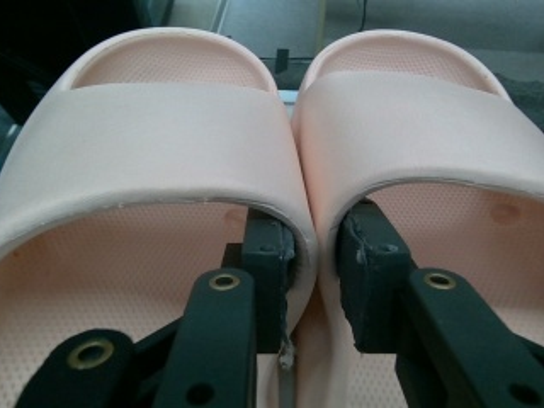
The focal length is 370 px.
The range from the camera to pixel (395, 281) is 0.071 m.
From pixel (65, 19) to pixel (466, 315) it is 1.293 m.
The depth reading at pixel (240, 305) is 0.062 m.
